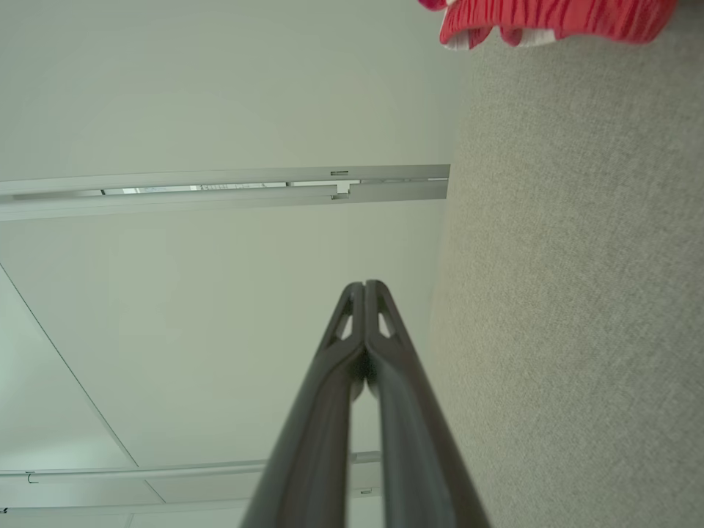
Give me the range from the camera to pixel (34, 244). Measure in inches. 29.9 inches
How far back from the lens is pixel (77, 108) in inches? 25.0 inches
What depth would a depth sensor at the camera report for pixel (75, 298) in inches? 32.9 inches
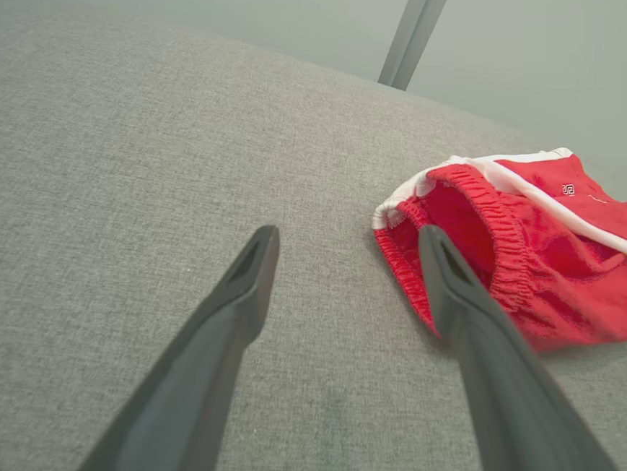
Give me the range from the camera to pixel (238, 89). Measure in inches. 11.5 inches
How far back from the lens is pixel (345, 367) in inches? 6.4 inches
What depth would a depth sensor at the camera report for pixel (360, 295) in inches? 7.3 inches
